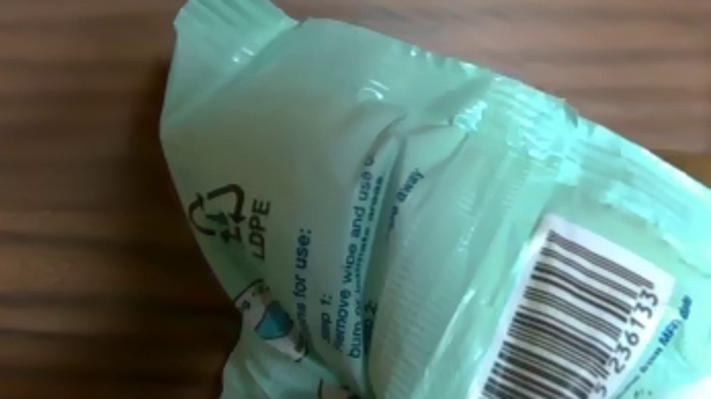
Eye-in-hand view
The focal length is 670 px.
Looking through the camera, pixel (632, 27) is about 13 cm away.
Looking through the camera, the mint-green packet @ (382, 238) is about 7 cm away.
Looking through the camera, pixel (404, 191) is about 7 cm away.
